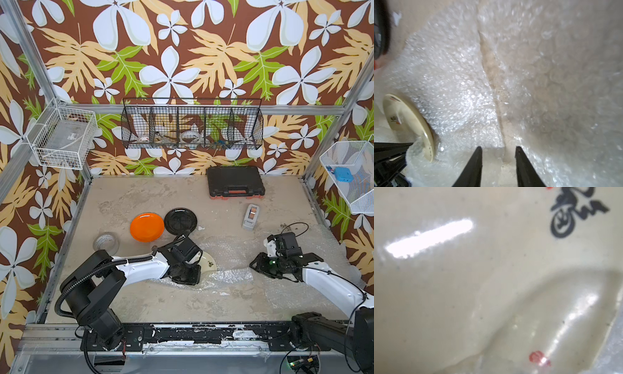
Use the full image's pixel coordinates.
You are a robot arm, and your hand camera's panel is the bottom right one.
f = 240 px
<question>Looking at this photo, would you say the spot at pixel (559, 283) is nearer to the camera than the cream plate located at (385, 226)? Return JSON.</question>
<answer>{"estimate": false}</answer>
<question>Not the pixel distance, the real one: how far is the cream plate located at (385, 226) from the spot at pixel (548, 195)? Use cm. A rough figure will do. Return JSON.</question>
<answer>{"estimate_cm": 6}</answer>
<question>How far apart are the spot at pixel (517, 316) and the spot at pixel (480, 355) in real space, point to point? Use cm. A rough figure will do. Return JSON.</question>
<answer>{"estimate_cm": 2}</answer>
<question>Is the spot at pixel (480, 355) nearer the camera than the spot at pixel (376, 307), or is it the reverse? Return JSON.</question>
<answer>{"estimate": "spot at pixel (376, 307)"}</answer>
